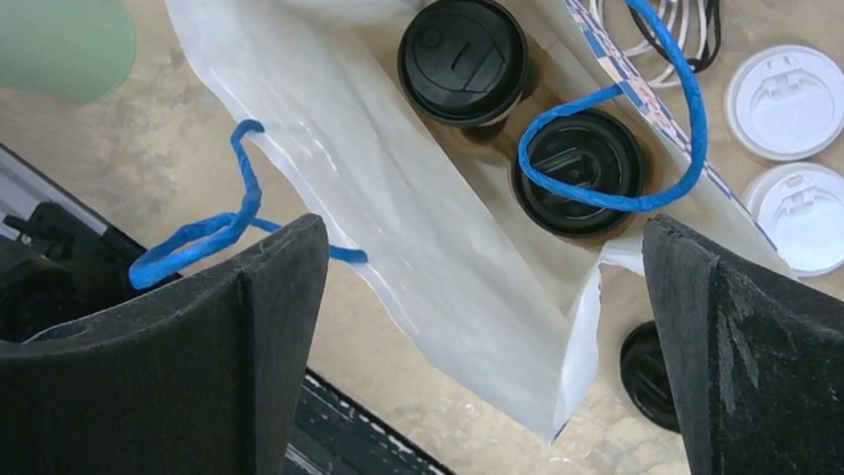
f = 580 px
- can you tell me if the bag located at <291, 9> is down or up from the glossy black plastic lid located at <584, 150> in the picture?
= up
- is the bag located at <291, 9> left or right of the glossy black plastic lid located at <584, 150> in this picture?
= left
